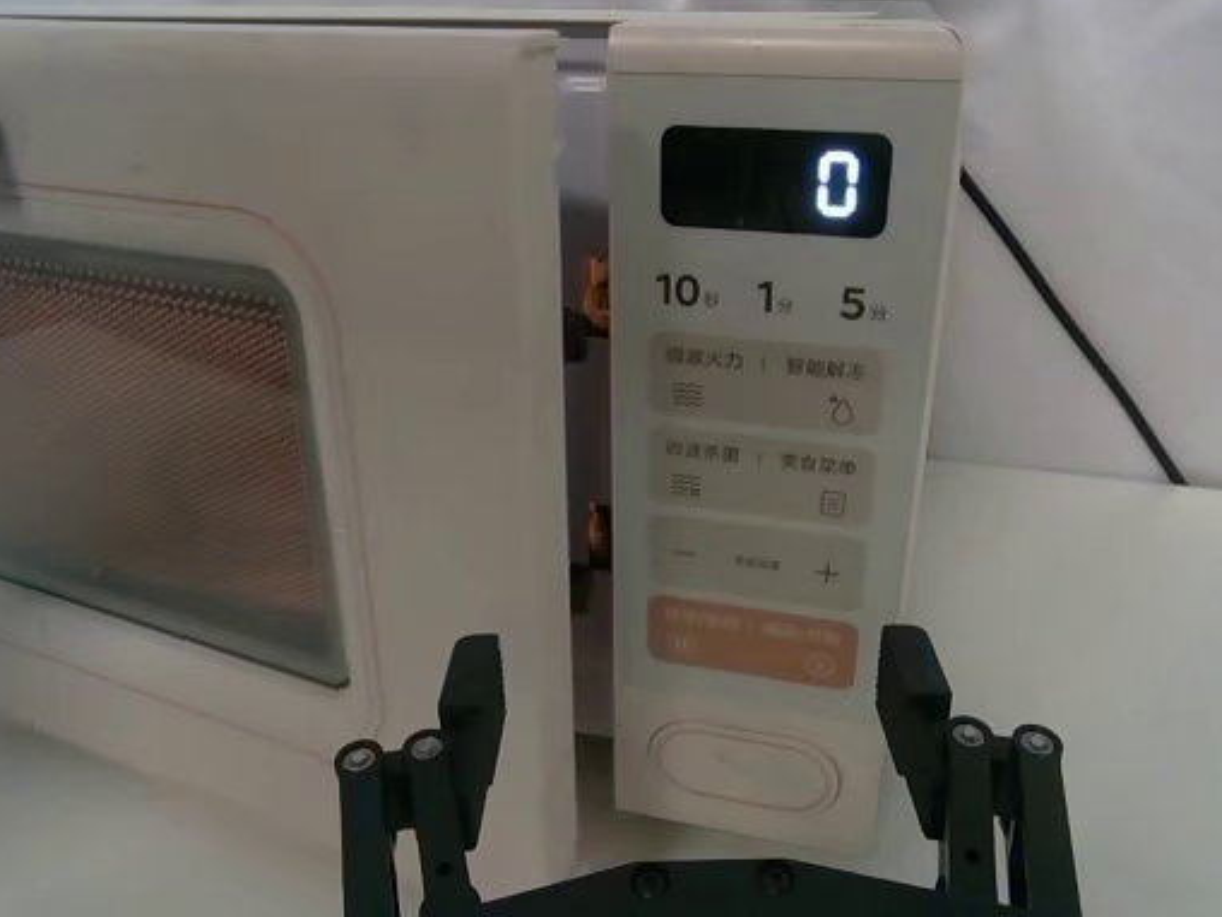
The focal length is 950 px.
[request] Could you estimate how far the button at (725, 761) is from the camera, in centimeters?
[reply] Its depth is about 28.4 cm.
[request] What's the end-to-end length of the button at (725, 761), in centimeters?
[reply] Approximately 5.8 cm.
